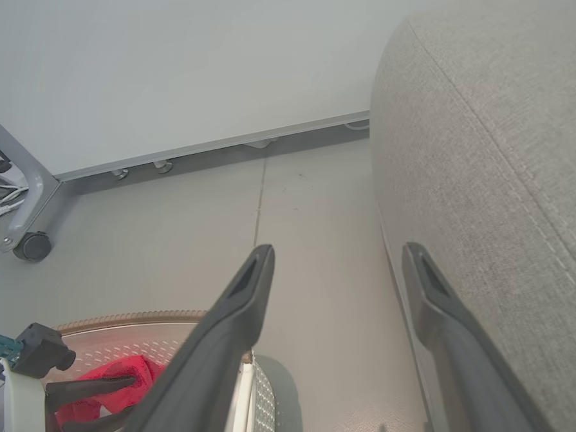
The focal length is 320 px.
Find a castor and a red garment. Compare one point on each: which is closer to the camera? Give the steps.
Castor: pixel (31, 246), depth ≈ 62.5 cm
Red garment: pixel (115, 374), depth ≈ 33.8 cm
Compare the depths: 33.8 < 62.5
Closer to the camera: red garment
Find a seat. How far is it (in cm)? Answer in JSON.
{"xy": [533, 194], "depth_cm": 13.0}
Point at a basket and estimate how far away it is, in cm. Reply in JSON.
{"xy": [133, 319], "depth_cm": 33.9}
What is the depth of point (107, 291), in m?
0.565
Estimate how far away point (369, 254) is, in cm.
53.0
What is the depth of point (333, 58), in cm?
57.9
